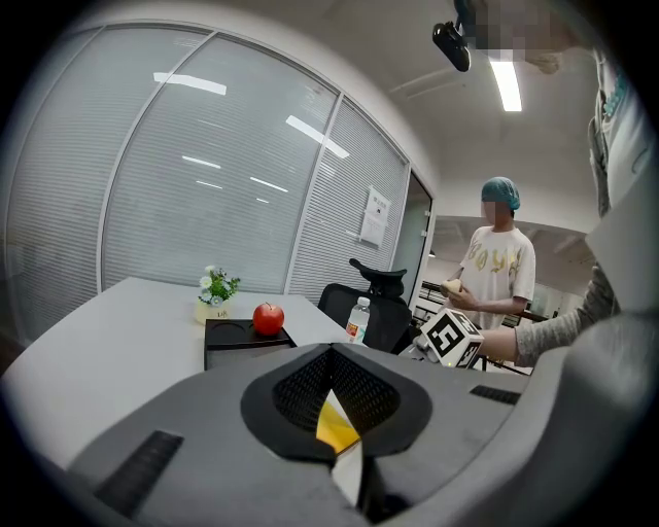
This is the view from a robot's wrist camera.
So how far away from us is point (278, 268) in this picture?

About 0.944 meters from the camera.

Can you estimate how far point (361, 357) is from point (269, 245)?

I get 0.903 meters.

Which sits in front relative to the camera, point (361, 357) or point (434, 249)?

It's point (361, 357).

In this image, which is closer: point (289, 143) or point (379, 235)?

Point (289, 143) is closer to the camera.

Which is the more faraway one, point (229, 205) or point (269, 245)?

I'd go with point (269, 245).

Any idea how far point (434, 249) is from point (229, 205)?

4.420 meters or so.

Work out how far point (278, 268) is from point (379, 235).

0.983 meters or so.

